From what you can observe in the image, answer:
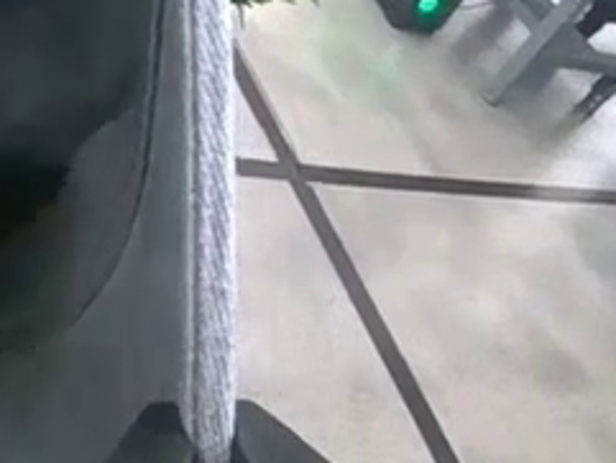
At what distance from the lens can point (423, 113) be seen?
10.533ft

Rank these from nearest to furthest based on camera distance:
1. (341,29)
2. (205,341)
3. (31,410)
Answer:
(205,341) < (31,410) < (341,29)

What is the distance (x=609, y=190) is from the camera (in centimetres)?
348.9

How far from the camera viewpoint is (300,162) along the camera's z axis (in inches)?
102.67

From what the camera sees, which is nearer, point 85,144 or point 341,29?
point 85,144

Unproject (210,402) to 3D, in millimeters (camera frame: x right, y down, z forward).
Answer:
(-11, 19, 91)

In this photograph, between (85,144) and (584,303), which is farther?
(584,303)

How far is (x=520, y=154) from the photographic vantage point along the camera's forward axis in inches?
131.70

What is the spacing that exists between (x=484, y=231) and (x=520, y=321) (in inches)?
14.43

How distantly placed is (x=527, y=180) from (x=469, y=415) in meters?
1.265

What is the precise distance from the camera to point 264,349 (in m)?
1.998

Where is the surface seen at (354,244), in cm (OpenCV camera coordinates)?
(11.9, 3.9, 245.6)

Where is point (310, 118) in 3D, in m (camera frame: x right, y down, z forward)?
(-0.006, -0.363, 2.824)

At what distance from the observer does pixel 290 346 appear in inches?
80.78

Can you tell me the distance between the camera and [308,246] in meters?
2.367

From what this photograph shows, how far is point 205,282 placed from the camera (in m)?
0.096

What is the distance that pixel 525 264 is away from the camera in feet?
9.260

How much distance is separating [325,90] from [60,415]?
2.894 meters

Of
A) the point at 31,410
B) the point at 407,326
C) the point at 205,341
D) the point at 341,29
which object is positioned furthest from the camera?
the point at 341,29

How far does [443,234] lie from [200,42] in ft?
8.703

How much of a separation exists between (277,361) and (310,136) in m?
0.975

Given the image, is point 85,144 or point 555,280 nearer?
point 85,144

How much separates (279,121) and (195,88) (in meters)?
2.643
